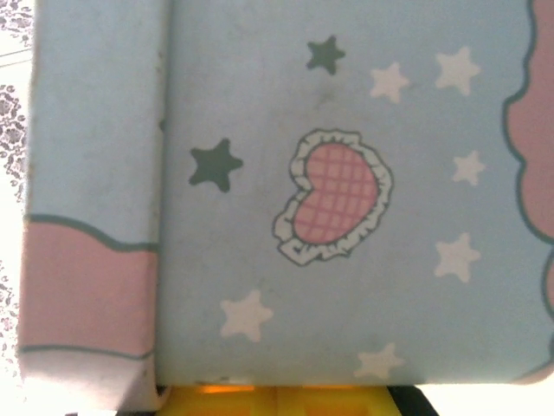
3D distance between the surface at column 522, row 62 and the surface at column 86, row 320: 7.4 cm.
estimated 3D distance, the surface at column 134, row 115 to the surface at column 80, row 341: 3.2 cm.
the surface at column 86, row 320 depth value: 4.7 cm.
